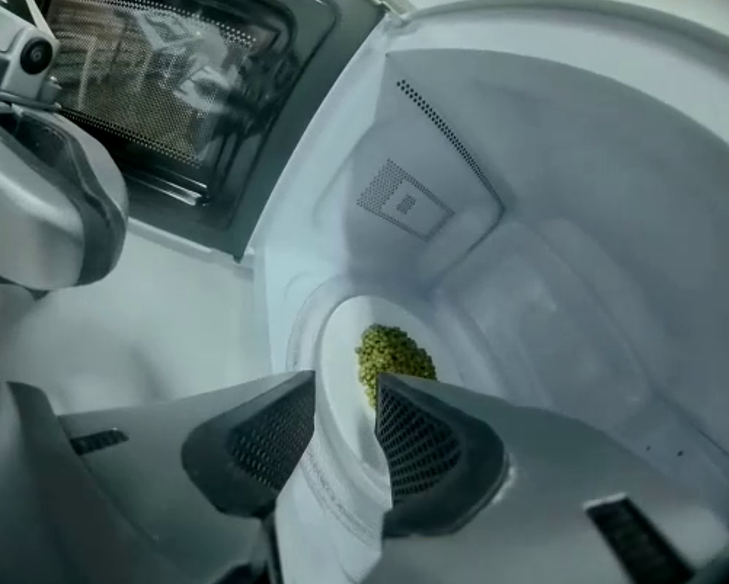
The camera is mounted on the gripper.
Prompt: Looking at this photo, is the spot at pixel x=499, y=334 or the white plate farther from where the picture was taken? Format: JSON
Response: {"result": "spot at pixel x=499, y=334"}

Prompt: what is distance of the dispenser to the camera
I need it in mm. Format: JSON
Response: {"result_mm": null}

